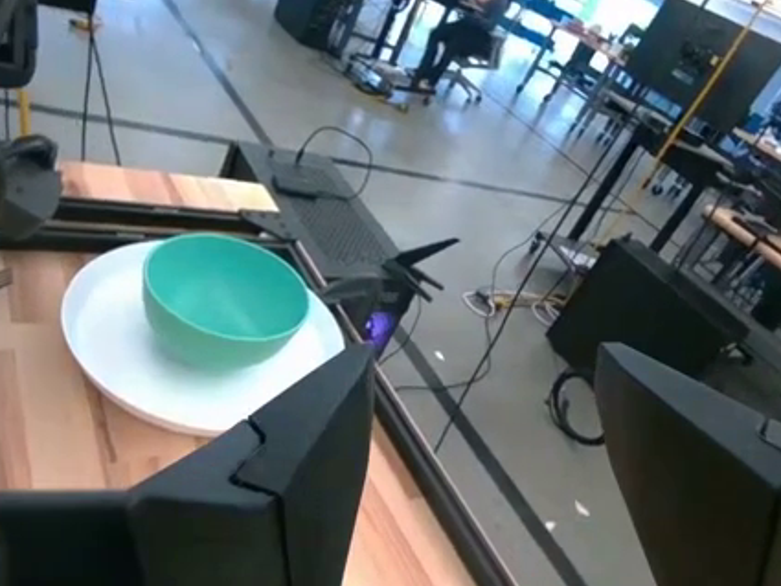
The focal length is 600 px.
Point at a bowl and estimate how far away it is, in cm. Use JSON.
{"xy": [225, 294], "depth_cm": 60.2}
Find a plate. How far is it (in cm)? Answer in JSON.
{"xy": [188, 399], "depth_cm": 50.0}
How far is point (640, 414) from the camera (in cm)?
8.9
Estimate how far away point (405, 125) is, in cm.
447.7
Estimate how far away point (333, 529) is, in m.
0.080
